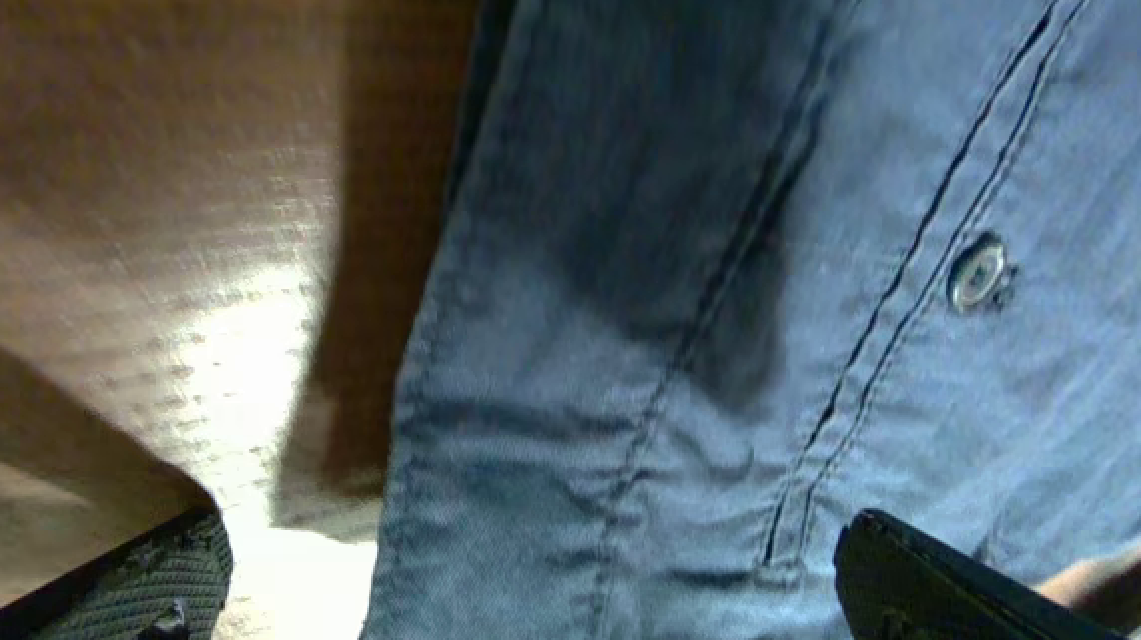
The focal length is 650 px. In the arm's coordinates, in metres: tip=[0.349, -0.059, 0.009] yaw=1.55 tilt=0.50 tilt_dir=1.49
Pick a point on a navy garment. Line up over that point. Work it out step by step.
Navy garment: pixel (766, 132)
Going straight down, the gripper lands at: (489, 488)
Gap right in the picture ≈ 0.047 m
Gap up in the picture ≈ 0.053 m
Picture right, in the arm's axes = (cos(yaw), sin(yaw)) = (cos(1.55), sin(1.55)) = (0.021, 1.000)
Picture up, in the arm's axes = (-sin(yaw), cos(yaw)) = (-1.000, 0.021)
Move = gap right × picture right + gap up × picture up = 0.047 × (0.021, 1.000) + 0.053 × (-1.000, 0.021) = (-0.052, 0.048) m
Target = tip + move = (0.349, -0.059) + (-0.052, 0.048) = (0.297, -0.011) m
Distance to move = √((-0.052)² + 0.048²) = 0.071 m
Lined up before moving (within 0.02 m)? 0.071 ≥ 0.02, so no
